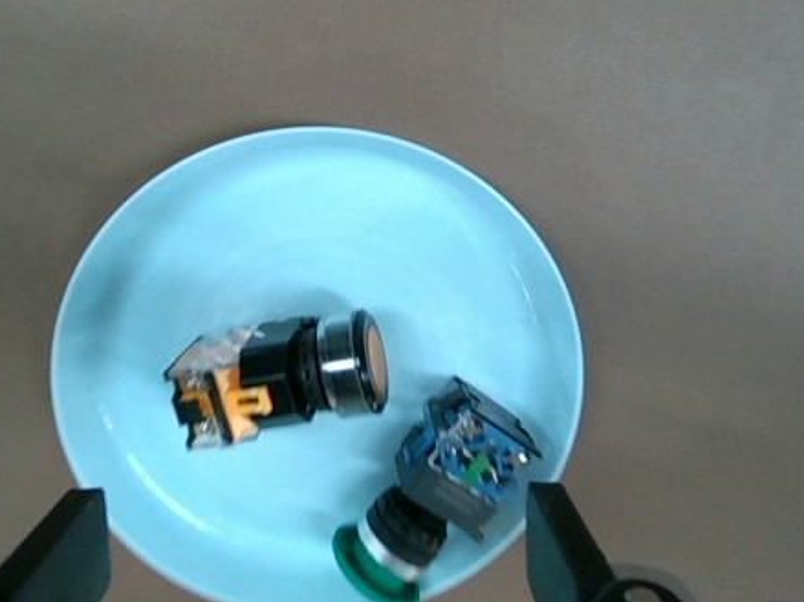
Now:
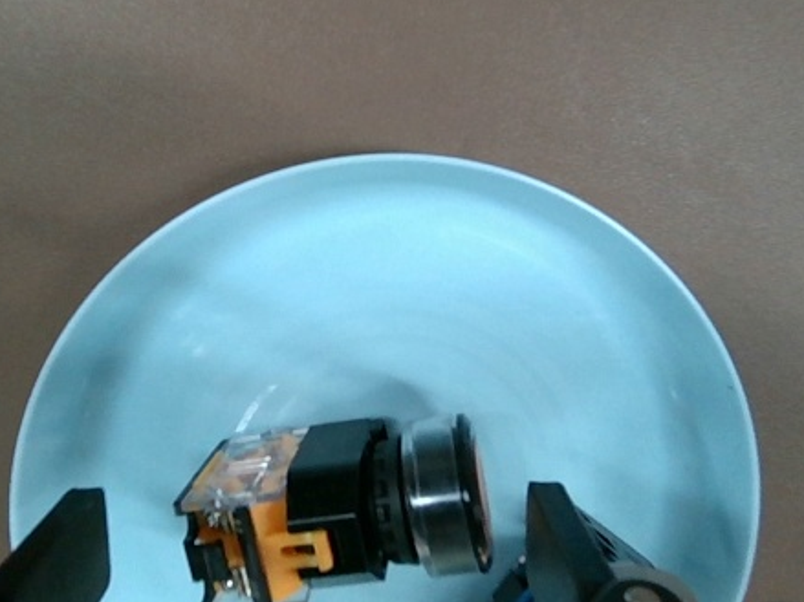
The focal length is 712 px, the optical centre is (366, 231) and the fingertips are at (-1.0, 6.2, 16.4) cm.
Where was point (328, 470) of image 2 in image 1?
[266, 350]
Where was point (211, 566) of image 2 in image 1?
[191, 415]
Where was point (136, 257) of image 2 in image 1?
[130, 205]
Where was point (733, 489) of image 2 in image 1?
[567, 362]
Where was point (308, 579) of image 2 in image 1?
[257, 420]
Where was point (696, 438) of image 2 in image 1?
[542, 324]
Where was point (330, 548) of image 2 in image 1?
[269, 398]
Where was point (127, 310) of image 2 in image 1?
[126, 241]
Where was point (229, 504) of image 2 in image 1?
[201, 371]
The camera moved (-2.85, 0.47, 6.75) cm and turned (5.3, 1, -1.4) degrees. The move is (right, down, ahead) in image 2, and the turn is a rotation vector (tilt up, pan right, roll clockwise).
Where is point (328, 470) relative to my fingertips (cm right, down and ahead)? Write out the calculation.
Match in image 1: (266, 350)
Lens distortion: small
With the camera's turn undone = (266, 350) rotated by (-5.3, -1, 1.4) degrees = (247, 417)
Disparity in x = 247 - 328 = -81 px
Pixels from centre = 247 - 366 = -119 px
Depth = (focal length * move right - pixels from centre * move ahead) / disparity = (712 * (-2.85) - (-119) * 6.75) / (-81) = (-2029.2 - (-803.25)) / (-81) = -1225.95 / (-81) = 15.1 cm
Right of the camera = (x - centre x) * depth / focal length = (328 - 366) * 15.1 / 712 = -0.8 cm
Down from the camera = (y - centre y) * depth / focal length = (470 - 231) * 15.1 / 712 = 5.1 cm
Offset = (right, down, depth) - fingertips = (-0.8, 5.1, 15.1) - (-1.0, 6.2, 16.4) = (0.2, -1.1, -1.3) cm
Between the fingers? maybe
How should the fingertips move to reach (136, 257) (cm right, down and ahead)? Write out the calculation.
Match in image 1: (130, 205)
Lens distortion: small
With the camera's turn undone = (130, 205) rotated by (-5.3, -1, 1.4) degrees = (116, 265)
Disparity in x = 116 - 136 = -20 px
Pixels from centre = 116 - 366 = -250 px
Depth = (focal length * move right - pixels from centre * move ahead) / disparity = (712 * (-2.85) - (-250) * 6.75) / (-20) = (-2029.2 - (-1687.5)) / (-20) = -341.7 / (-20) = 17.1 cm
Right of the camera = (x - centre x) * depth / focal length = (136 - 366) * 17.1 / 712 = -5.5 cm
Down from the camera = (y - centre y) * depth / focal length = (257 - 231) * 17.1 / 712 = 0.6 cm
Offset = (right, down, depth) - fingertips = (-5.5, 0.6, 17.1) - (-1.0, 6.2, 16.4) = (-4.5, -5.6, 0.7) cm
Between the fingers? no
